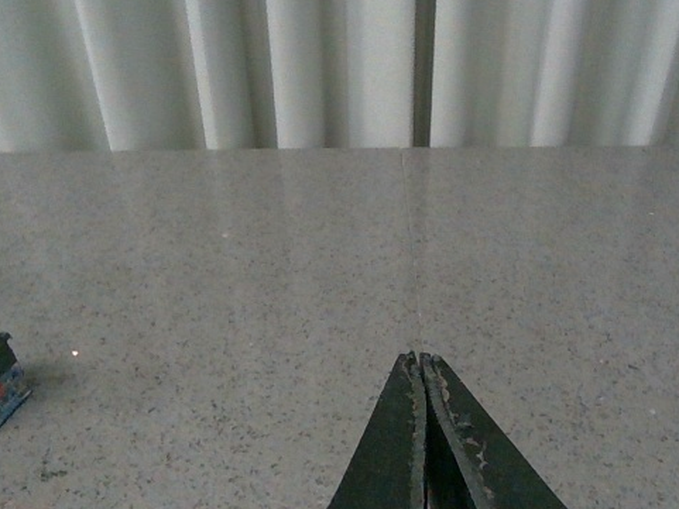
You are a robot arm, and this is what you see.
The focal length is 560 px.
Question: What's the depth to the spot at (400,293)? Reply in plain English.
Answer: The depth at the spot at (400,293) is 15.5 inches.

Question: how far is the spot at (59,138) from the spot at (469,196) in real life
Reply in plain English.
Answer: Taking depth into account, the spot at (469,196) and the spot at (59,138) are 19.6 inches apart.

Question: The spot at (469,196) or the spot at (517,134), farther from camera? Reply in plain English.
Answer: Of the spot at (469,196) and the spot at (517,134), the more distant from the viewpoint is the spot at (517,134).

Question: Is the spot at (460,419) out past 1 inch from the camera? Answer yes or no.
Answer: Yes.

Question: Please tell me whether the spot at (424,284) or the spot at (421,120) is farther from the camera. Reply in plain English.
Answer: Of the pair the spot at (424,284) and the spot at (421,120), the one farther out is the spot at (421,120).

Question: Depth estimate for the spot at (59,138), please. Reply in plain English.
Answer: The depth at the spot at (59,138) is 27.0 inches.

